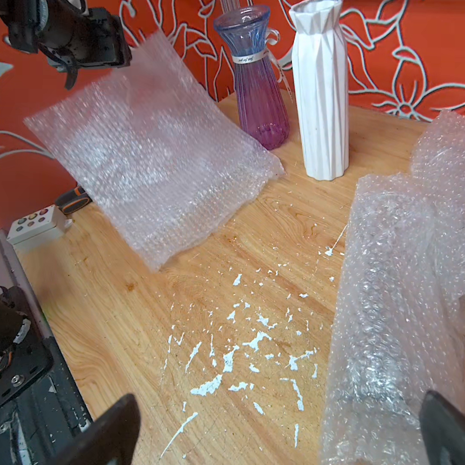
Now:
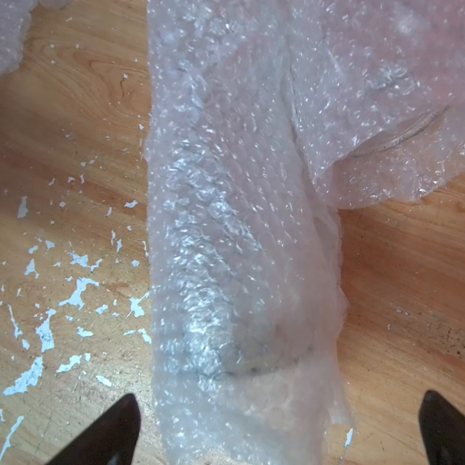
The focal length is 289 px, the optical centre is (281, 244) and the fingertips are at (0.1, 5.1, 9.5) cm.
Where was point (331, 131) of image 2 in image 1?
out of view
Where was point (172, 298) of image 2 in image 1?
[356, 348]
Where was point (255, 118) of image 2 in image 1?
[416, 258]
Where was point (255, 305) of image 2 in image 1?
[412, 366]
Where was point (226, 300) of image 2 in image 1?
[393, 357]
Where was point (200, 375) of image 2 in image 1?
[377, 401]
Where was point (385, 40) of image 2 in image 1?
out of view
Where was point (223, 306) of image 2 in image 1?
[391, 360]
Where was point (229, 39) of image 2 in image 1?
[405, 218]
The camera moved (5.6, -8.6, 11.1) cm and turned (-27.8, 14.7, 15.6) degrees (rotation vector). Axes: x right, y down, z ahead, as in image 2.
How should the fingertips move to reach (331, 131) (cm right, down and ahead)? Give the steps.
In image 1: out of view, so can't triangulate
Depth ≈ 16.1 cm
Right of the camera ≈ 2.8 cm
Down from the camera ≈ -5.9 cm
From the fingertips = (right, down, depth) − fingertips = (2.8, -5.9, 16.1) − (0.1, 5.1, 9.5) = (2.7, -11.0, 6.6) cm
Between the fingers? no
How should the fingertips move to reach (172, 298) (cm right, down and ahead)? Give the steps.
In image 1: (356, 348)
Lens distortion: small
With the camera's turn undone = (356, 348) rotated by (27.8, -14.7, -15.6) degrees = (283, 191)
Shift in x = 283 − 172 = 111 px
Pixels from centre = 283 − 281 = 2 px
Depth = (focal length × move right − pixels from centre × move ahead) / shift = (289 × 5.6 − 2 × 11.1) / 111 = (1618.4 − 22.2) / 111 = 1596.2 / 111 = 14.4 cm
Right of the camera ≈ -5.5 cm
Down from the camera ≈ 2.5 cm
From the fingertips = (right, down, depth) − fingertips = (-5.5, 2.5, 14.4) − (0.1, 5.1, 9.5) = (-5.6, -2.6, 4.9) cm
Between the fingers? no
